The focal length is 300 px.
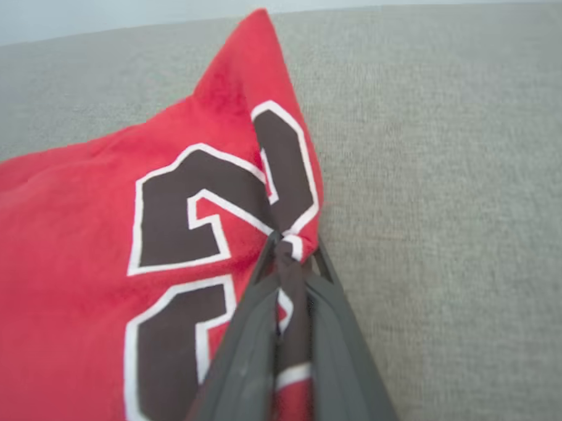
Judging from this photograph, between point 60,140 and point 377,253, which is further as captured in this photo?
point 60,140

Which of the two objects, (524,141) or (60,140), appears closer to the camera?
(524,141)

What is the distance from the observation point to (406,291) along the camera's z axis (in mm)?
106

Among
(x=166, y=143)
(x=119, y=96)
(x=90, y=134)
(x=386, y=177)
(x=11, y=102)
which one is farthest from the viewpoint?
(x=11, y=102)

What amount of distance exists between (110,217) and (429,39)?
0.744 feet

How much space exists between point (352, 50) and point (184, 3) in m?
0.353

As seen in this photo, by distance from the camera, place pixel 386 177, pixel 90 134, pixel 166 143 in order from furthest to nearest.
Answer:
pixel 90 134
pixel 166 143
pixel 386 177

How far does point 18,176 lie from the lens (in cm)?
17.3

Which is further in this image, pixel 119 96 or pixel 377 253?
pixel 119 96

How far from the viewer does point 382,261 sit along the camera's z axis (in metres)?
0.114

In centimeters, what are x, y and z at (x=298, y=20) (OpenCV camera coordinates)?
(1.5, -16.0, 26.1)

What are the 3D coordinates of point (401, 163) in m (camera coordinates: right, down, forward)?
(0.057, -0.023, 0.140)

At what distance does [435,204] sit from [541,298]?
51 millimetres

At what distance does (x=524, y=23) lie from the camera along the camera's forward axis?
20.6cm

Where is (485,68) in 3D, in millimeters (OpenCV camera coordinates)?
(123, -86, 175)

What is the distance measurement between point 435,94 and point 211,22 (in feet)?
0.726

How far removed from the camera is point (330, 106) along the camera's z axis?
0.567 feet

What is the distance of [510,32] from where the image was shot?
19.8 cm

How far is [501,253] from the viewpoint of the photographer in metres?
0.108

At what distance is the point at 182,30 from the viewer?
0.284 meters

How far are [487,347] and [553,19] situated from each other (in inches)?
10.06

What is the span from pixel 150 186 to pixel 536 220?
0.168m

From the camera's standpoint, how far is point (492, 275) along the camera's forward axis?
4.08 inches
